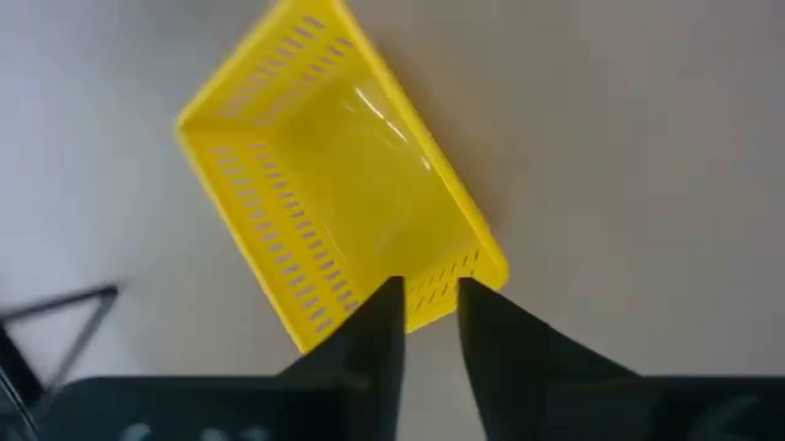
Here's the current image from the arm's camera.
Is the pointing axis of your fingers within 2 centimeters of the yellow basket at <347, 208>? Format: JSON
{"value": false}

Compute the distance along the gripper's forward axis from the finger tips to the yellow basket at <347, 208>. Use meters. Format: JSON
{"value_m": 0.131}

